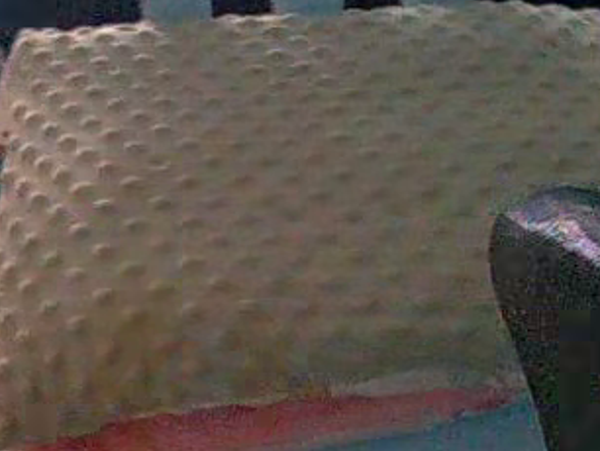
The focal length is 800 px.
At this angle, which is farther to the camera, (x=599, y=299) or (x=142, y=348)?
(x=142, y=348)

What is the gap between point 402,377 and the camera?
1.244 feet

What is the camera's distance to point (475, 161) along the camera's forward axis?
43.0cm

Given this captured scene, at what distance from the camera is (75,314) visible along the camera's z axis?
367 mm

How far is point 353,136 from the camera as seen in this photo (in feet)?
1.433

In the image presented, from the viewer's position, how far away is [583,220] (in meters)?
0.090

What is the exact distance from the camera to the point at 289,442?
0.398 m

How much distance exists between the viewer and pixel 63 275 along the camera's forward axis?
0.378 metres

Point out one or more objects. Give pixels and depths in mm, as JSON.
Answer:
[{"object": "pillow", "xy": [340, 224], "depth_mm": 399}]

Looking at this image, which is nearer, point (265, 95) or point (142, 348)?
point (142, 348)

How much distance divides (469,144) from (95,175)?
199 mm

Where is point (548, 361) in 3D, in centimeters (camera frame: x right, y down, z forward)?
(2.8, 1.6, 9.8)

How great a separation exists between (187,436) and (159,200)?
0.115 m

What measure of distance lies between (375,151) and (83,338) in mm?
179

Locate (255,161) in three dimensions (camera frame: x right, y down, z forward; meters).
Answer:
(-0.024, -0.033, 0.422)

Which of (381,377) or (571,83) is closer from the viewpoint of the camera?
(381,377)

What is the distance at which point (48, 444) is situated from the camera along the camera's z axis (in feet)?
1.179

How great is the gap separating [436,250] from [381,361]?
6.1 centimetres
